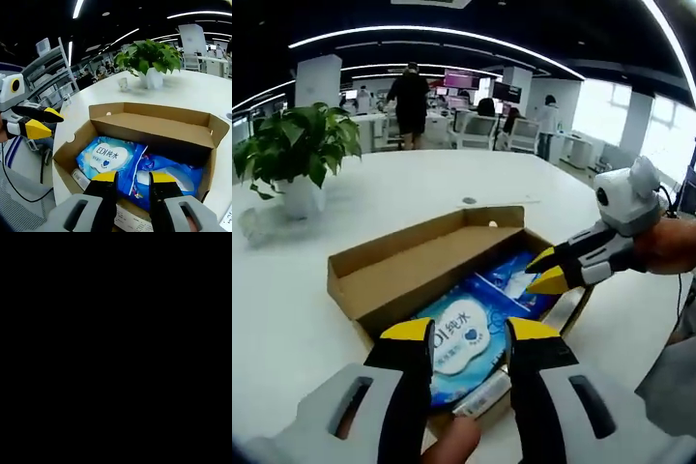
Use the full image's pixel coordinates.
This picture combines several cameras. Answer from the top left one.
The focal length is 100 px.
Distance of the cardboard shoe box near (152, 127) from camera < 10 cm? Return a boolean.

False

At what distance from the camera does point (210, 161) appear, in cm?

7 cm.

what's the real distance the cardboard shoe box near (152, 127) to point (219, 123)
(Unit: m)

0.13 m.

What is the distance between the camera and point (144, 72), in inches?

16 in.

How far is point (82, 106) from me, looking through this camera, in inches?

29 in.

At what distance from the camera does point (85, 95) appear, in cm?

103 cm.

